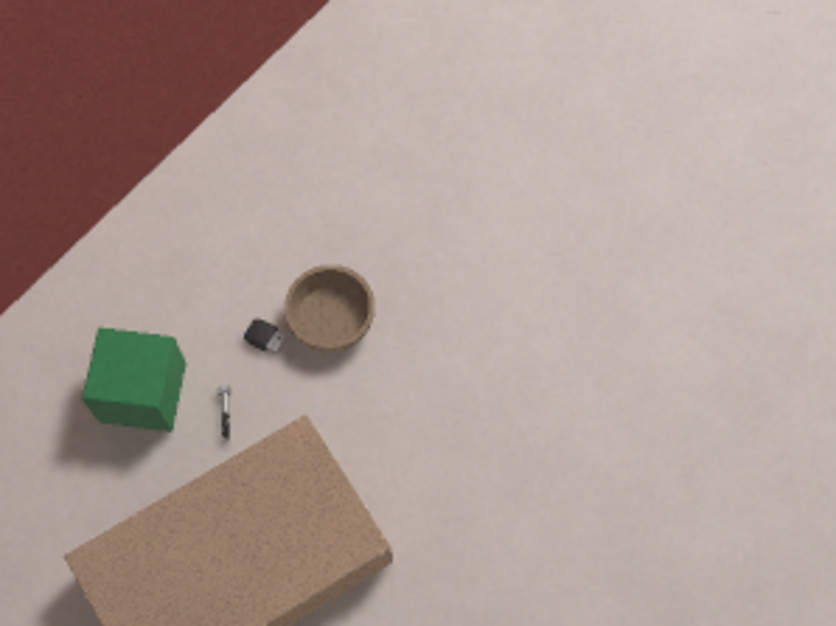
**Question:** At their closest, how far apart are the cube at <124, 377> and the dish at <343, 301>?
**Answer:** 80 millimeters

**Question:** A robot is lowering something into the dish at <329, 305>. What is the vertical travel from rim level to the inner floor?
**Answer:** 21 millimeters

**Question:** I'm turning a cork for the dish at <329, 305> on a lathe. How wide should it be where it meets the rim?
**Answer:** 58 millimeters

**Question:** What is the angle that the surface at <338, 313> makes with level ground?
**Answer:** 0 degrees

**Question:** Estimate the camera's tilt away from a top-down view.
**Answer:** 23 degrees

